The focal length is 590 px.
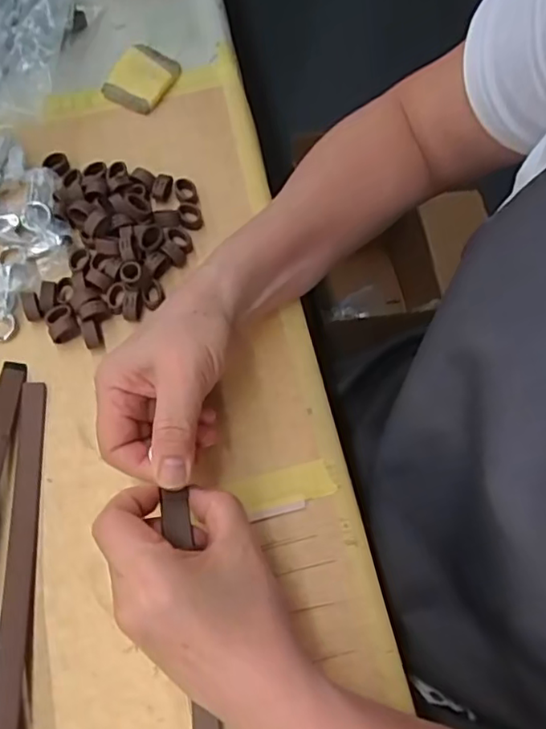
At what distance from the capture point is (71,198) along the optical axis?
17.45 inches

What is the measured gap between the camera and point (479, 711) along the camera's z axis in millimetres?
406

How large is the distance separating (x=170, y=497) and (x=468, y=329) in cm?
18.0

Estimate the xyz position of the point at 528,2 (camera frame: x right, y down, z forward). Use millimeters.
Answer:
(127, -179, 326)

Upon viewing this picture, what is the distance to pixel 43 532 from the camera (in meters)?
0.354

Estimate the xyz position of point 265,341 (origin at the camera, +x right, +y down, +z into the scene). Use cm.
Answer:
(-0.6, -1.5, 41.2)

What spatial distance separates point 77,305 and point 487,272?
0.265m

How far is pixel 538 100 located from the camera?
1.081 ft

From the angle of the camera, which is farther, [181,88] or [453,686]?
[181,88]

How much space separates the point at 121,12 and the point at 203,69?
0.095 metres

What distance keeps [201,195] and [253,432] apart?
193 mm

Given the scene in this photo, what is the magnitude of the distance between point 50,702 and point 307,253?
0.317 m

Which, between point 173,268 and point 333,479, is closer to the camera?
point 333,479

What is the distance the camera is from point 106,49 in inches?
21.14

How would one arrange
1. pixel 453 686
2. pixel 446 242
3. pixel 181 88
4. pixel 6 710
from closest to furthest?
pixel 6 710
pixel 453 686
pixel 181 88
pixel 446 242

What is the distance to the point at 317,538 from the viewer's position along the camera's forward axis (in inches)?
14.06

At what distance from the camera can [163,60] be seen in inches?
20.13

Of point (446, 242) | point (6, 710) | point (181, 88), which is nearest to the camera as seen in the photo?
point (6, 710)

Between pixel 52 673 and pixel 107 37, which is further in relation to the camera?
pixel 107 37

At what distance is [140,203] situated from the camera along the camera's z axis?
442mm

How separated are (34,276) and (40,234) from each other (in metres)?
0.041

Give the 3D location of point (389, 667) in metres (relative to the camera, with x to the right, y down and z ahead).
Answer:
(0.067, 0.174, 0.326)

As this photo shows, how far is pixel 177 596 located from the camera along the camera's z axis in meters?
0.254
